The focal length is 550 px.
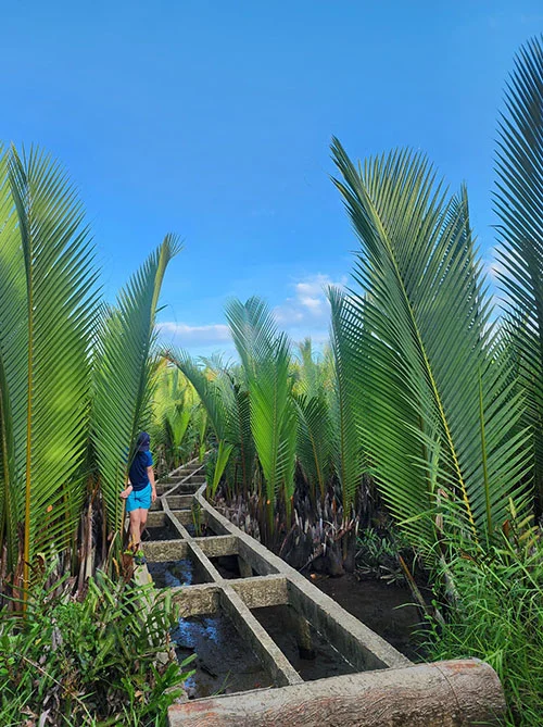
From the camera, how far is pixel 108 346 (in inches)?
130

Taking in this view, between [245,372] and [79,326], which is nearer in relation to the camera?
[79,326]

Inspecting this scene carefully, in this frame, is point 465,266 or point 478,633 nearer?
point 478,633

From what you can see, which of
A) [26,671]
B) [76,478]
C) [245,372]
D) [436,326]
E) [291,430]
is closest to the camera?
[26,671]

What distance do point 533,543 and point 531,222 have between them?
1.51 meters

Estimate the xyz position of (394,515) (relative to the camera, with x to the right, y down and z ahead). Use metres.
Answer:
(0.59, 0.73, 2.65)

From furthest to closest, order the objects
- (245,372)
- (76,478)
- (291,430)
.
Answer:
1. (245,372)
2. (291,430)
3. (76,478)

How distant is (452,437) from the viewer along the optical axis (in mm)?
2488

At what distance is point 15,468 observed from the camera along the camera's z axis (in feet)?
8.39

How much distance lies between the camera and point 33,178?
104 inches

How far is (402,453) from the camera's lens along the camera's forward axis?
2732 mm

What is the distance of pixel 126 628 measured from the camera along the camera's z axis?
195cm

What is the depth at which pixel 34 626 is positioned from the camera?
6.19 feet

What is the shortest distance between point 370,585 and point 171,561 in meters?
1.61

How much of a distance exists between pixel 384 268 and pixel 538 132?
996 mm

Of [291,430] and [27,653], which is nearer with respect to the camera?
[27,653]

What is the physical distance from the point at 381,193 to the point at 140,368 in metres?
1.63

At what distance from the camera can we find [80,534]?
136 inches

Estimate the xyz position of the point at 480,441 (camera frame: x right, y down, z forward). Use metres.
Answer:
(0.92, 0.34, 2.43)

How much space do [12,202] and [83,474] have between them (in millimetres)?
1520

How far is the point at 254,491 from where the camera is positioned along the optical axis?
5457 millimetres

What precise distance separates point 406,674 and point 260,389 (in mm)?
2964

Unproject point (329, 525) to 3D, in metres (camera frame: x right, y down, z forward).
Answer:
(0.51, 1.41, 4.81)
